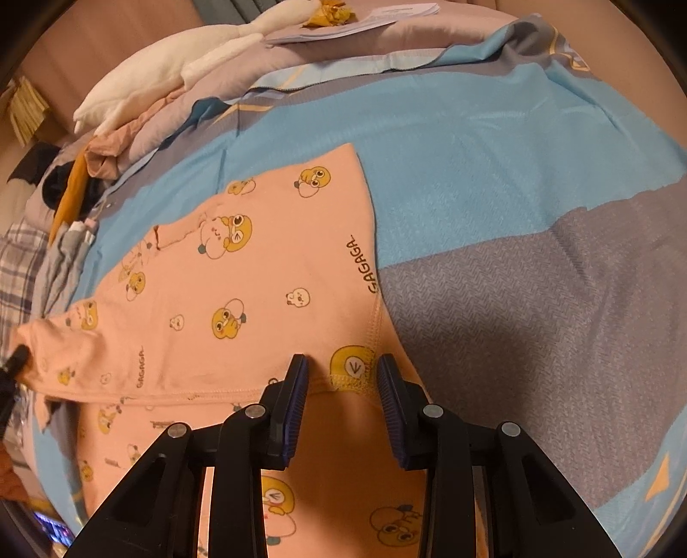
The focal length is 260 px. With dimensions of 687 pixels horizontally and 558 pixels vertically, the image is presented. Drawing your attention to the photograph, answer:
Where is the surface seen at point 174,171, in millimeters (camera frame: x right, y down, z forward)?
(-221, -163, 270)

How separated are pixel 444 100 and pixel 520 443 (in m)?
0.278

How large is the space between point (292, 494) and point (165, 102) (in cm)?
75.1

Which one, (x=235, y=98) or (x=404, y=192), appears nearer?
(x=404, y=192)

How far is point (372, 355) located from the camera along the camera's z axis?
122mm

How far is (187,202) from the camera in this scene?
0.766 feet

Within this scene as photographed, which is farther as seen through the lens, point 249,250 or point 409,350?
point 249,250

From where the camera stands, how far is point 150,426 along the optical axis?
0.137 metres

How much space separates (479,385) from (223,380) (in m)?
0.134

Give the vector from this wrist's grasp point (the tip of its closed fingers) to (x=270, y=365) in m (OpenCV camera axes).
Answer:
(-0.039, 0.000, 0.004)

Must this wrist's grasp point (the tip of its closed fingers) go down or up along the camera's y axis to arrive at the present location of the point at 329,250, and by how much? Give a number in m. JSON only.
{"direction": "up", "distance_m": 0.062}

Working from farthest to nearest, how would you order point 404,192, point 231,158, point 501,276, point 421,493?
point 231,158 → point 404,192 → point 501,276 → point 421,493

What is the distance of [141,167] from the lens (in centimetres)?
38.3

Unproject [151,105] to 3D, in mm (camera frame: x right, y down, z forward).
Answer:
(-467, -465, 393)

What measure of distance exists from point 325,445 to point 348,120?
0.257m

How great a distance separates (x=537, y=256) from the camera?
116 millimetres

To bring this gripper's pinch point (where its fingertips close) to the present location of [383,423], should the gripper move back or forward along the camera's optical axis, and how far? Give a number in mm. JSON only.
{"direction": "back", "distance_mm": 20}

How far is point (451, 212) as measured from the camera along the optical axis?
14.3 cm

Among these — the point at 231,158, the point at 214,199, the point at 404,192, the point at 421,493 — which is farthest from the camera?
the point at 231,158

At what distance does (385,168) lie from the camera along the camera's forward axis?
172 mm

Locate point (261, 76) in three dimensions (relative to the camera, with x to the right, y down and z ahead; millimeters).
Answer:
(-130, -353, 303)

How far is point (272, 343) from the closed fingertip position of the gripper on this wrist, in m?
0.041

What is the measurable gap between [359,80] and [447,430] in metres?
0.361

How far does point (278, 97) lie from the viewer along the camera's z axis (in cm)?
29.0

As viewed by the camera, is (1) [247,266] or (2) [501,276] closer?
(2) [501,276]

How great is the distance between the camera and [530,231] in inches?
4.84

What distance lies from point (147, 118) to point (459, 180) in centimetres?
66.2
